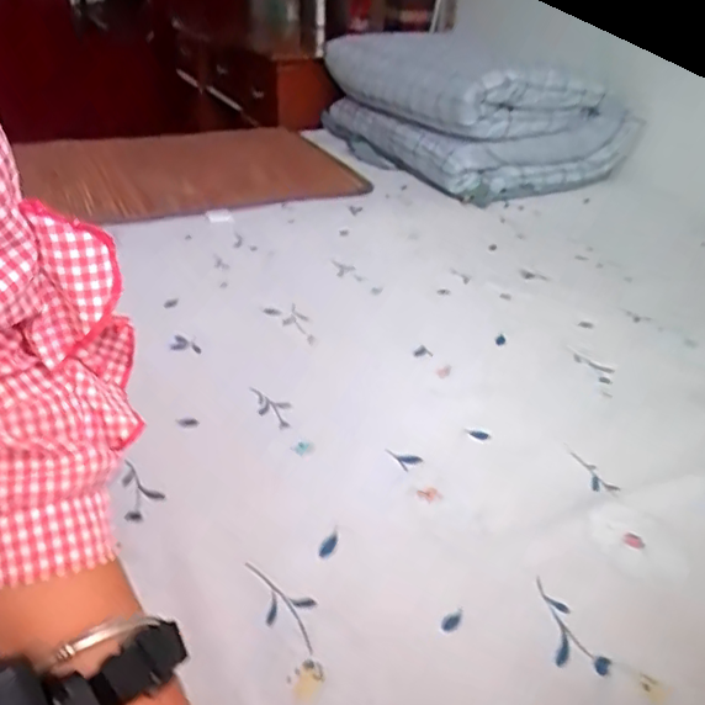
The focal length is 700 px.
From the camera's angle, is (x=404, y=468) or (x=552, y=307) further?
(x=552, y=307)

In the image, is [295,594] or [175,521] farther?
[175,521]

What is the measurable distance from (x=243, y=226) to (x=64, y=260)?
986 mm

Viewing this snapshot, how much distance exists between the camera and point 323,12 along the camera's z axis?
2.255 meters

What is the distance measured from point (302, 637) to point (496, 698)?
14.8 cm

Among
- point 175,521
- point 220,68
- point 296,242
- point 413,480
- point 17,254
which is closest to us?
point 17,254

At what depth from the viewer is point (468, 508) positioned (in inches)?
25.53

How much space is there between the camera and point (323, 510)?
64.7 cm

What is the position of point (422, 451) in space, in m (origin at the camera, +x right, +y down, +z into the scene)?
(0.072, 0.103, 0.719)

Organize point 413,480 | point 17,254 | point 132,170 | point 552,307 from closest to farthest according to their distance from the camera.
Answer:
point 17,254 < point 413,480 < point 552,307 < point 132,170

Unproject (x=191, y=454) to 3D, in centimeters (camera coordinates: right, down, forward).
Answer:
(-16.5, 10.5, 71.5)

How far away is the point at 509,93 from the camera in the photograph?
1235mm

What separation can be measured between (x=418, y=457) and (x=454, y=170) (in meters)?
0.808

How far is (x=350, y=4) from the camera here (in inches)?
82.25

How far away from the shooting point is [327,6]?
223.0 cm

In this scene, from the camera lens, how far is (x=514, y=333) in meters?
0.909

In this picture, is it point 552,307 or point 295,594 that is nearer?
point 295,594

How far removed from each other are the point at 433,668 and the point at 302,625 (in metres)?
0.105

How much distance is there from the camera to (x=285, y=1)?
2495 millimetres

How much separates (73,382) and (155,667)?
137 mm

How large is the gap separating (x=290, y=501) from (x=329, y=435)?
104mm

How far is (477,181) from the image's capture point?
141.9 centimetres

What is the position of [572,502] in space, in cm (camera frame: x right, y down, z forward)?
(20.7, 14.1, 65.5)
